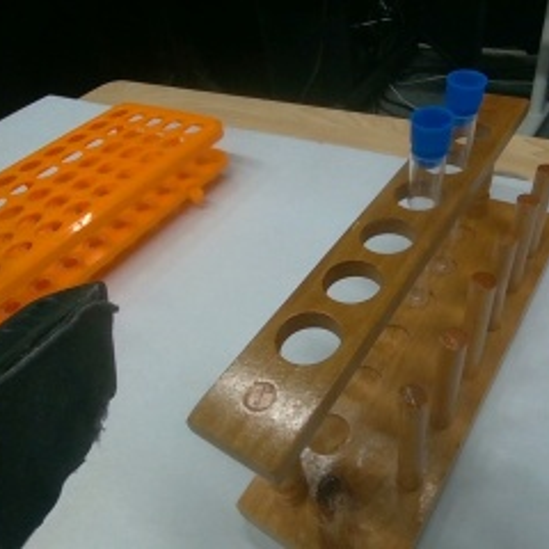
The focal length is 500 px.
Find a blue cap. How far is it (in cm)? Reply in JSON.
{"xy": [431, 117], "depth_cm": 19.0}
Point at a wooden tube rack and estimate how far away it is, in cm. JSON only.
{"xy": [362, 401], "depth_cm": 22.8}
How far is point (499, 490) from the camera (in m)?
0.20
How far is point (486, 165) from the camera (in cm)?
23.4
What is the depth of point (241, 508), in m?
0.20
